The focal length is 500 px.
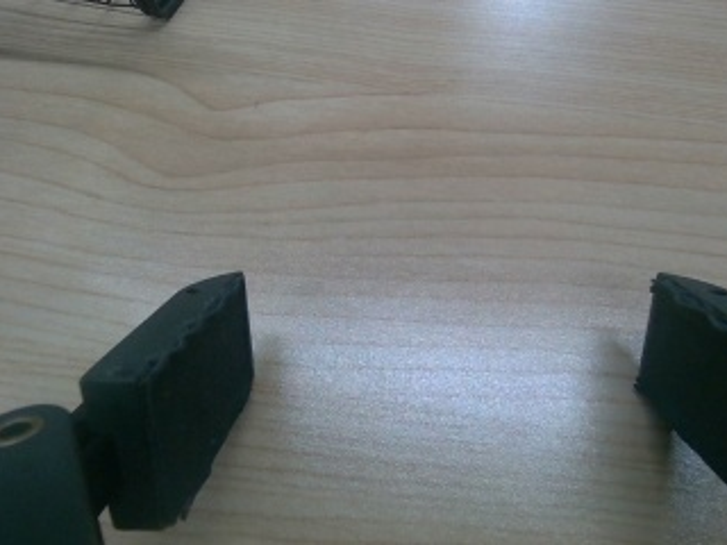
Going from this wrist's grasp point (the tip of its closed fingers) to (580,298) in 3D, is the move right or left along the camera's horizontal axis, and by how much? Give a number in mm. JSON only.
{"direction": "right", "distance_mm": 32}

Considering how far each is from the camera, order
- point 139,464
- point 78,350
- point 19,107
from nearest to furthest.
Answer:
point 139,464
point 78,350
point 19,107

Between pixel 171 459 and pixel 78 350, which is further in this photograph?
pixel 78 350

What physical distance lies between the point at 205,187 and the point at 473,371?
0.271 ft

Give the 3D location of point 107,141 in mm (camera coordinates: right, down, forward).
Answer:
(-70, -36, 142)

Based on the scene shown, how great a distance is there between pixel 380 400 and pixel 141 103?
0.365 ft

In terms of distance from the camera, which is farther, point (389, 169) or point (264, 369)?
point (389, 169)

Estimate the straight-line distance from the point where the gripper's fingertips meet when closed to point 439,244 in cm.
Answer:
1.5

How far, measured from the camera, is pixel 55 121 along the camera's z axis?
14.6cm

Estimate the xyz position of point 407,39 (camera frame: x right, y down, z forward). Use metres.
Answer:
(0.014, -0.074, 0.155)

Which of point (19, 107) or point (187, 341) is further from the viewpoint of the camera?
point (19, 107)

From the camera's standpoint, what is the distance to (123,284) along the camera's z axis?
120 mm

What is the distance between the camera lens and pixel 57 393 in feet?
0.354

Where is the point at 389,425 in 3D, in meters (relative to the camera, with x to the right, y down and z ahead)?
(0.006, 0.031, 0.100)

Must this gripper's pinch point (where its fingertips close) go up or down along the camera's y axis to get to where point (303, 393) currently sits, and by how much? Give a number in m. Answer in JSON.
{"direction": "down", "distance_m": 0.019}

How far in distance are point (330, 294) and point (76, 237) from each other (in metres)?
0.066

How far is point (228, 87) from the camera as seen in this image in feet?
0.490

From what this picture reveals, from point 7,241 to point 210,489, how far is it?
0.268 ft

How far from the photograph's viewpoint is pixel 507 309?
11.0 cm

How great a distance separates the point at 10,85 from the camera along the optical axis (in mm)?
155

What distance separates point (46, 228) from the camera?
129 mm

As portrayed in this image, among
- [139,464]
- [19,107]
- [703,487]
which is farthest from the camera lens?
[19,107]

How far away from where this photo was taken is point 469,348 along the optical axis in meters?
0.106

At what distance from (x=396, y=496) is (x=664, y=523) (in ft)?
0.165

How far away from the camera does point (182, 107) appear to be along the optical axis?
0.480ft

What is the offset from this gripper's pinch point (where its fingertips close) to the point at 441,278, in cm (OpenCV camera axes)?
(0.0, -0.5, 0.4)

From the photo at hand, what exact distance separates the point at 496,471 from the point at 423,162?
0.078 meters
